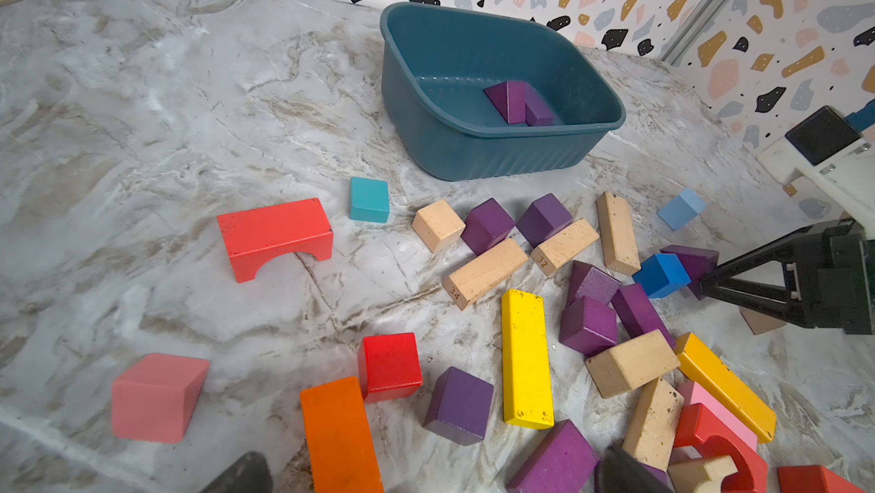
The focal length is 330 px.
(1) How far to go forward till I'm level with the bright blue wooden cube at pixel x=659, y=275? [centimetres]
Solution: 20.2 cm
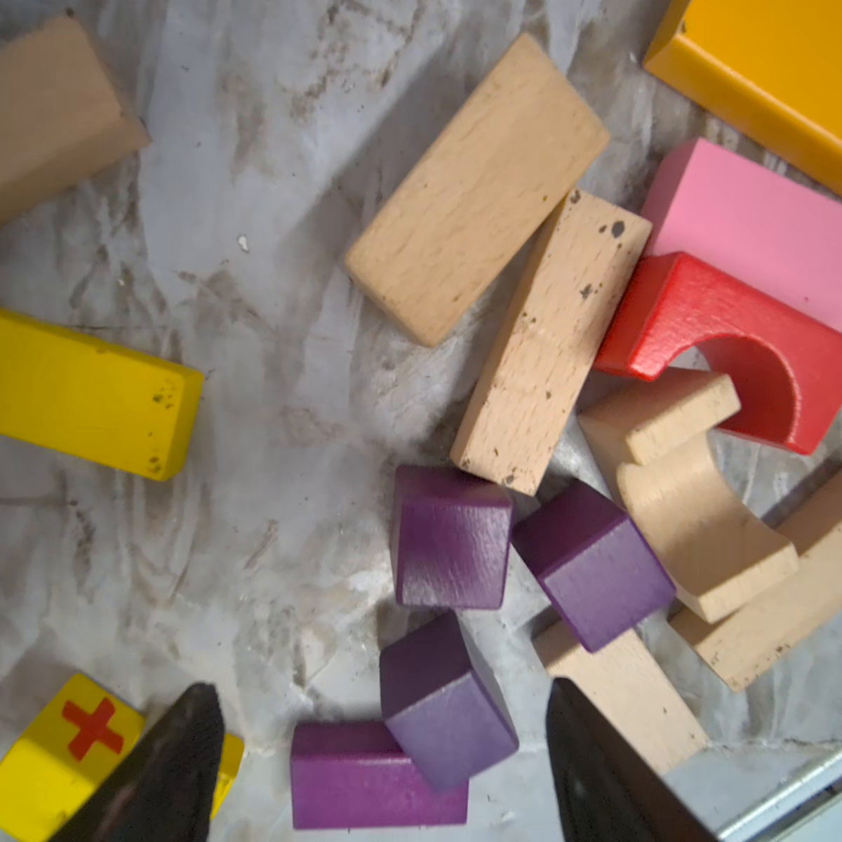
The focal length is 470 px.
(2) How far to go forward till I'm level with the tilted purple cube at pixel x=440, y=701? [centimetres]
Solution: 2.5 cm
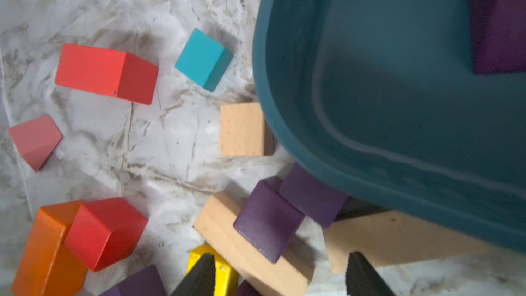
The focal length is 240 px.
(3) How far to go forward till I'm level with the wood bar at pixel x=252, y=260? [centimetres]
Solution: 2.8 cm
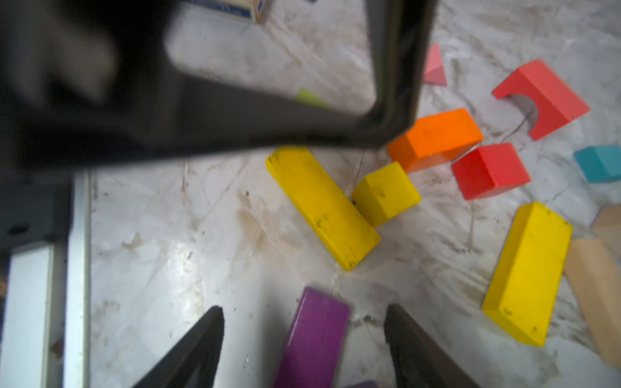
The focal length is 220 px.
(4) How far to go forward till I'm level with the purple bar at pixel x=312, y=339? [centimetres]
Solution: 1.2 cm
